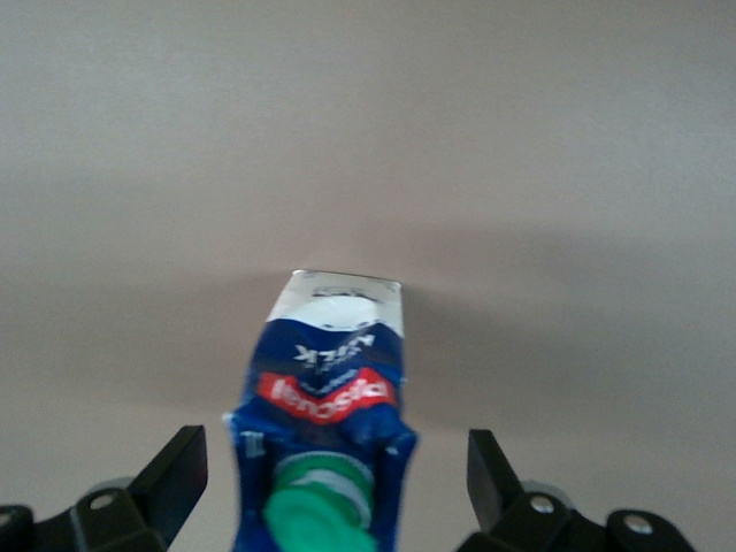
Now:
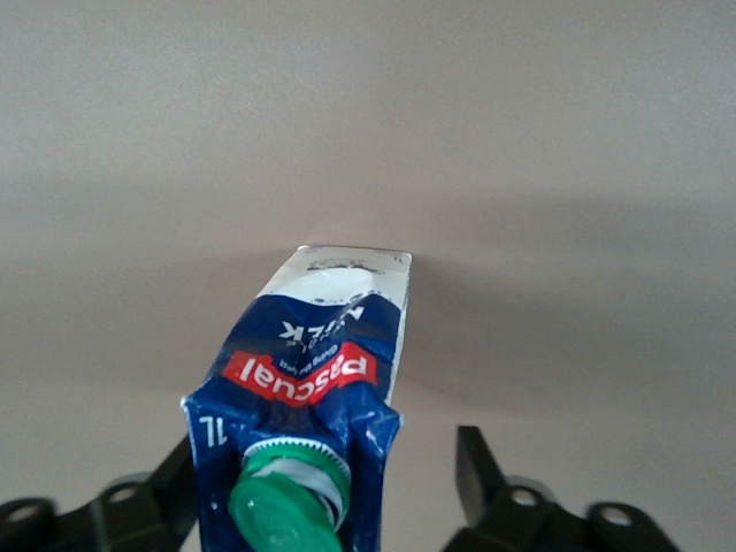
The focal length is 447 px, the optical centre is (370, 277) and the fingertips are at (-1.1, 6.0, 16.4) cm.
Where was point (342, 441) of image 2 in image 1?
[368, 455]
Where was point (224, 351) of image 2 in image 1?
[254, 371]
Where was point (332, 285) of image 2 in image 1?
[339, 312]
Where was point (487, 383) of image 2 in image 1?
[464, 406]
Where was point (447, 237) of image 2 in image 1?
[435, 269]
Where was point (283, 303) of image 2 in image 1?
[295, 327]
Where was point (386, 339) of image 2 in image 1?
[394, 365]
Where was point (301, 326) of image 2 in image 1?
[314, 349]
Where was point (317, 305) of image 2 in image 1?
[327, 330]
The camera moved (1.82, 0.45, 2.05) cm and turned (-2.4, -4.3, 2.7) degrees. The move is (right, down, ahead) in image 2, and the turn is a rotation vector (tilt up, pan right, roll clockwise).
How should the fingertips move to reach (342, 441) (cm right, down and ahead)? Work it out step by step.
Same point in image 1: (368, 455)
Lens distortion: small
With the camera's turn undone = (368, 455) rotated by (2.4, 4.3, -2.7) degrees = (409, 433)
Parallax in x = 409 - 342 = 67 px
Pixels from centre = 409 - 370 = 39 px
Depth = (focal length * move right - pixels from centre * move ahead) / parallax = (447 * 1.82 - 39 * 2.05) / 67 = (813.54 - 79.95) / 67 = 733.59 / 67 = 10.9 cm
Right of the camera = (x - centre x) * depth / focal length = (342 - 370) * 10.9 / 447 = -0.7 cm
Down from the camera = (y - centre y) * depth / focal length = (441 - 277) * 10.9 / 447 = 4.0 cm
From the fingertips = (right, down, depth) - fingertips = (-0.7, 4.0, 10.9) - (-1.1, 6.0, 16.4) = (0.4, -2.0, -5.5) cm
Would the fingertips close on that exact spot? no
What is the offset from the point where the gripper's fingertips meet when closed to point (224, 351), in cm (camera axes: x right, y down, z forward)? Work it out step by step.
Same point in image 1: (254, 371)
Lens distortion: small
With the camera's turn undone = (254, 371) rotated by (2.4, 4.3, -2.7) degrees = (294, 355)
Parallax in x = 294 - 224 = 70 px
Pixels from centre = 294 - 370 = -76 px
Depth = (focal length * move right - pixels from centre * move ahead) / parallax = (447 * 1.82 - (-76) * 2.05) / 70 = (813.54 - (-155.8)) / 70 = 969.34 / 70 = 13.8 cm
Right of the camera = (x - centre x) * depth / focal length = (224 - 370) * 13.8 / 447 = -4.5 cm
Down from the camera = (y - centre y) * depth / focal length = (351 - 277) * 13.8 / 447 = 2.3 cm
From the fingertips = (right, down, depth) - fingertips = (-4.5, 2.3, 13.8) - (-1.1, 6.0, 16.4) = (-3.4, -3.7, -2.6) cm
Would the fingertips close on that exact spot? no
